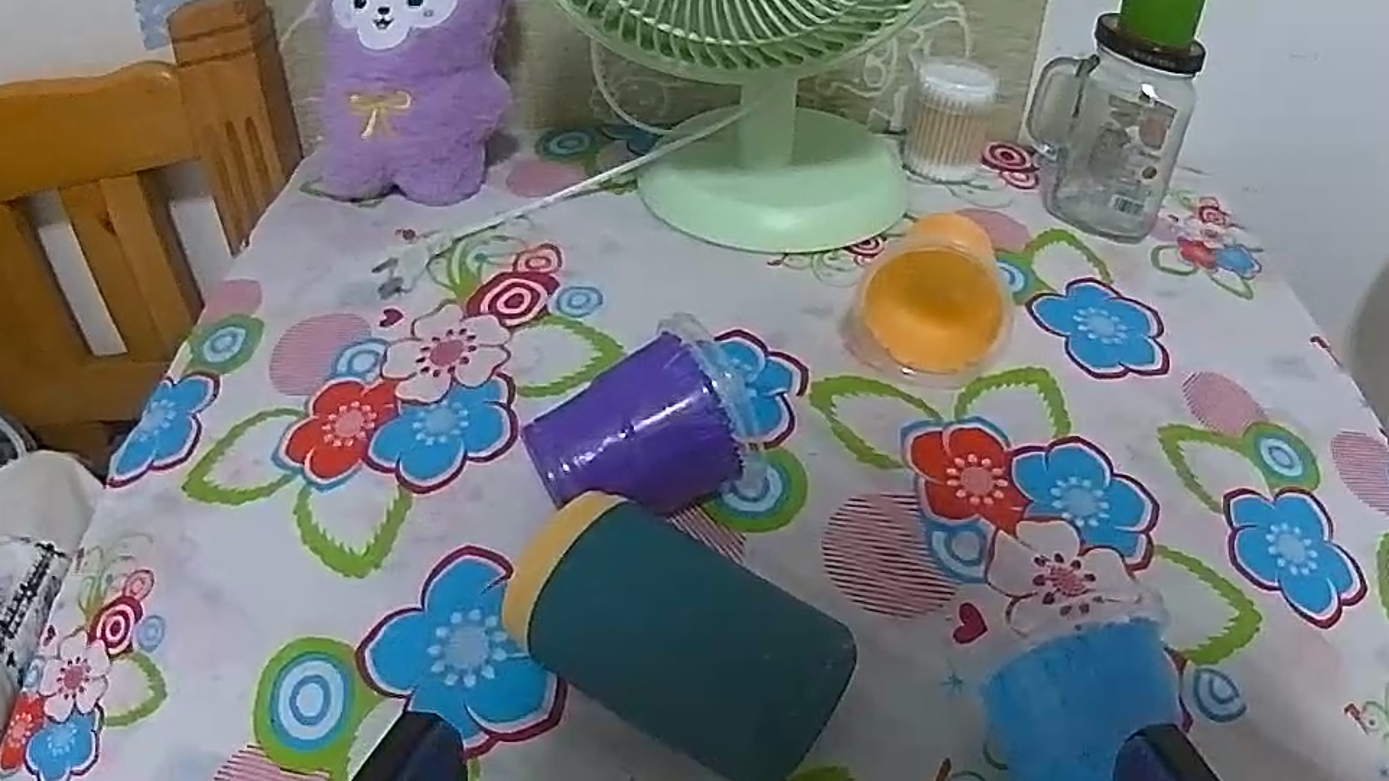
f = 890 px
### Is a small cleared corner of the counter enough for the purple plush rabbit if it's enough for the cotton-swab box located at 952,114?
no

### Which object has less sideways clearance from the picture's left border, the purple plush rabbit or the blue cup located at 1067,742?
the purple plush rabbit

### If I poke the right side of the purple plush rabbit, as seen in the image, does it move closer to the blue cup located at 1067,742?
no

### If each had a box made to fit it snugly and you swapped their boxes, which would not fit in its new box, the cotton-swab box located at 952,114 or the purple plush rabbit?
the purple plush rabbit

### Consider two claims. First: the dark teal cup located at 692,641 is farther from the lens than the orange cup located at 930,302. Second: the orange cup located at 930,302 is farther from the lens than the dark teal cup located at 692,641. Which one is wrong, the second claim or the first claim?
the first claim

### Does a tool sliding straight from the dark teal cup located at 692,641 to the orange cup located at 930,302 move toward the image's left edge?
no

